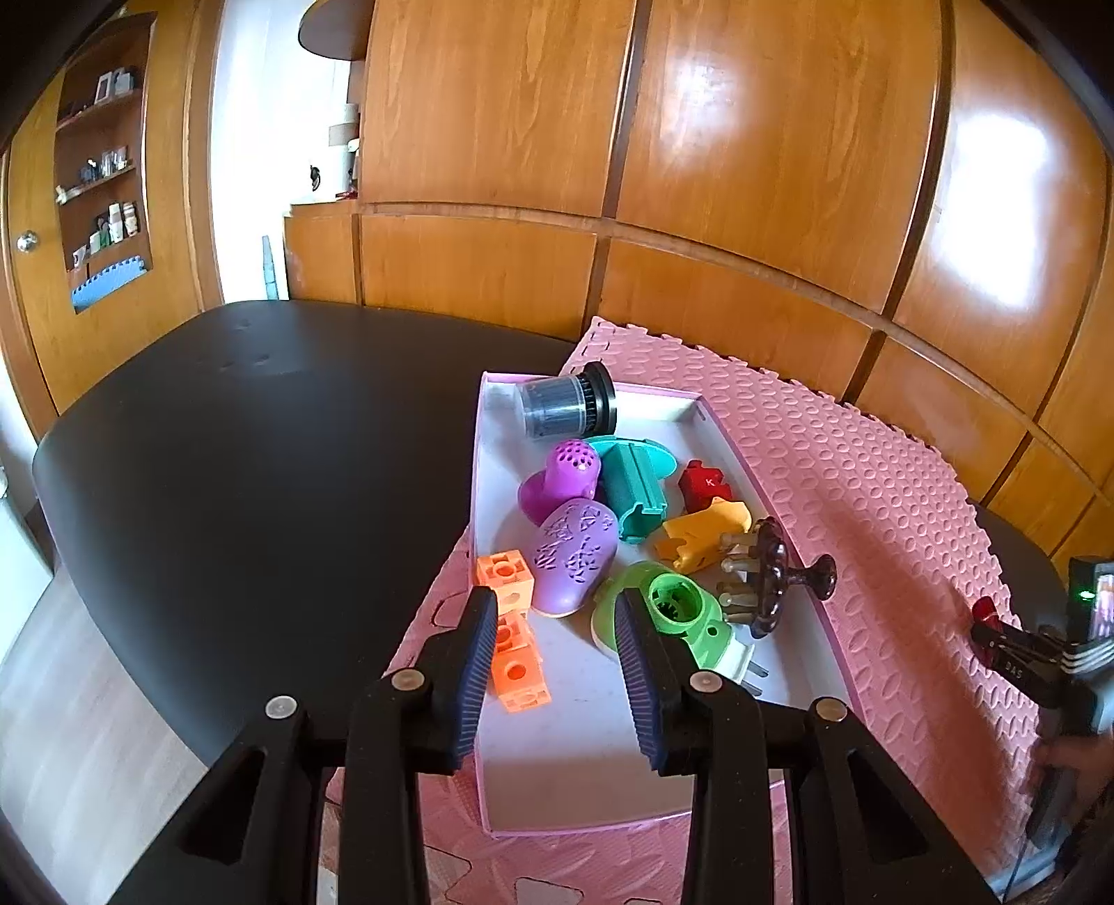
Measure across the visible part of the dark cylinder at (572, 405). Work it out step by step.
Physical size ≈ 6.5 cm
Endpoints: (521, 419), (615, 394)
Size in pixels = √((615 − 521)² + (419 − 394)²) = 97 px
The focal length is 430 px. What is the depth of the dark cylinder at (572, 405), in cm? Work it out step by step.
Distance from the camera = focal length × physical size / size in pixels = 430 × 6.5 / 97 = 28.8 cm
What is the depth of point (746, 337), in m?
0.487
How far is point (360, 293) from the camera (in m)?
0.601
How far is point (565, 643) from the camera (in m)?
0.199
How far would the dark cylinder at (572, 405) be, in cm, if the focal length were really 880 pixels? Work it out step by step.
Distance from the camera = focal length × physical size / size in pixels = 880 × 6.5 / 97 = 59.0 cm
